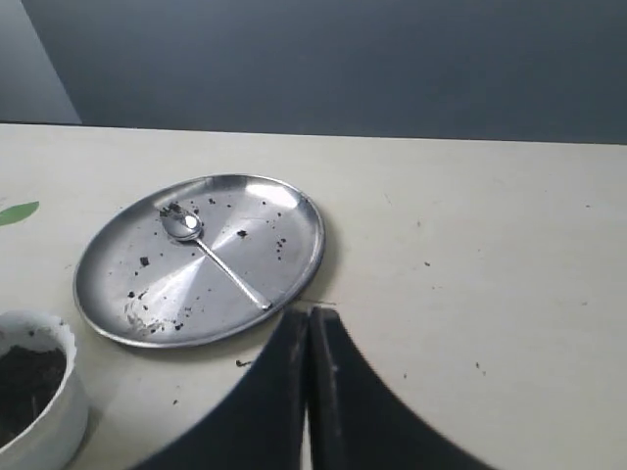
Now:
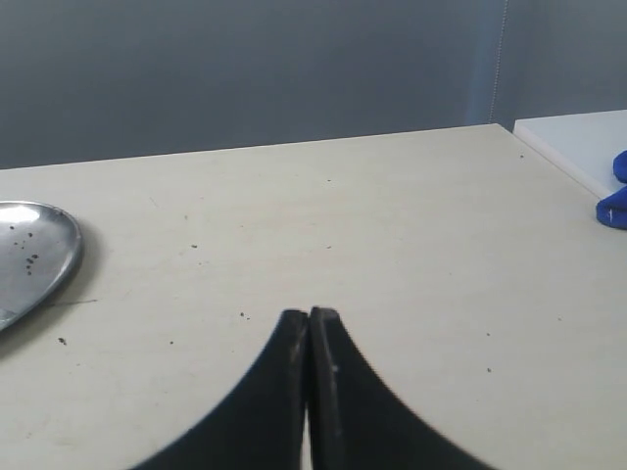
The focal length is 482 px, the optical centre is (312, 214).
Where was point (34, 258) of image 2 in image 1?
[283, 241]
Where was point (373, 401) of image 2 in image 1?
on the gripper
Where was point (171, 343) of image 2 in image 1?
[405, 376]
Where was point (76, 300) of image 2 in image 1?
[319, 299]
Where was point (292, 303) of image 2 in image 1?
[532, 367]
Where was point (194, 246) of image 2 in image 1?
[427, 263]
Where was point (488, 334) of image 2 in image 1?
out of view
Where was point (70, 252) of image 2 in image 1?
[314, 246]
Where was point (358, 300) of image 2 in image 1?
[612, 386]
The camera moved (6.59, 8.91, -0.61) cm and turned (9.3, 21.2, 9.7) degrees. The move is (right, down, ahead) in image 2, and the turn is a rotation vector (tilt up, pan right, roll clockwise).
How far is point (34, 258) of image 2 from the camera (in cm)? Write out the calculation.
Same point in image 1: (283, 241)
Lens distortion: small
Corrected for the turn = (283, 241) rotated by (-9.3, -21.2, -9.7) degrees = (101, 350)
Shift in y = 350 - 258 = 92 px
Pixels from centre = 350 - 214 = 136 px
Depth = (focal length × move down - pixels from centre × move ahead) / shift = (482 × 8.91 - 136 × (-0.61)) / 92 = (4294.62 - (-82.96)) / 92 = 4377.58 / 92 = 47.6 cm
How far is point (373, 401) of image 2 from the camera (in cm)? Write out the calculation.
Same point in image 1: it moves with the camera, so can't triangulate
Depth ≈ 7.7 cm
